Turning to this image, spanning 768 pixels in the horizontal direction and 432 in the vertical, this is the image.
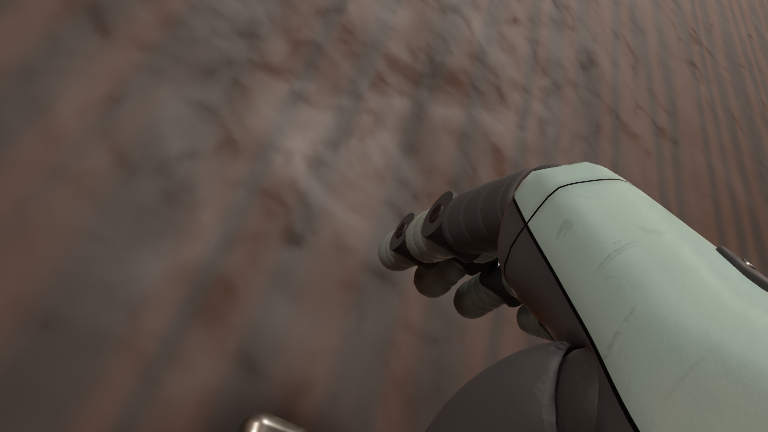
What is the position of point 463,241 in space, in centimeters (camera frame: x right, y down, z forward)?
(2.1, 0.7, 17.1)

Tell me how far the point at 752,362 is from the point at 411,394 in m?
0.196

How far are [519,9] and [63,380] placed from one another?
415 millimetres

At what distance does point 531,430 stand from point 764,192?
0.629 meters

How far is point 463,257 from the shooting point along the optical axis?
18.5 centimetres

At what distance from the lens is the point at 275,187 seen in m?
0.269

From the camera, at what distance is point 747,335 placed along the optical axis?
0.258 ft

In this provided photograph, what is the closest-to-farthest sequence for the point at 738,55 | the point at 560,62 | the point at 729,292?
1. the point at 729,292
2. the point at 560,62
3. the point at 738,55

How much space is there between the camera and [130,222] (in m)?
0.224

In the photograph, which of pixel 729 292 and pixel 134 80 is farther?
pixel 134 80

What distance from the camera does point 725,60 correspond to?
750 millimetres

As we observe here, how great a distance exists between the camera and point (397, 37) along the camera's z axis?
0.375 meters

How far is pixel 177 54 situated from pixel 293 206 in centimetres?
8.2

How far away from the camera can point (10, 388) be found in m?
0.180

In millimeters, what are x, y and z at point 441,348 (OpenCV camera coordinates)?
(25, 58, 281)

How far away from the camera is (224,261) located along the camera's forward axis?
0.783 feet

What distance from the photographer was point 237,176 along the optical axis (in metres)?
0.260

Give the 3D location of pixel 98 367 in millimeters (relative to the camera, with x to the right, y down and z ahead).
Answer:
(-88, 47, 196)

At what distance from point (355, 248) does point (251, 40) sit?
0.367 feet

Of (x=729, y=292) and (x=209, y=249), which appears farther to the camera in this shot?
(x=209, y=249)

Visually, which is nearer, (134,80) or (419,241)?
(419,241)

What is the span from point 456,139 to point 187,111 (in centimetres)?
15.7

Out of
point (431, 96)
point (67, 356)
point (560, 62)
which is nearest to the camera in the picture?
point (67, 356)
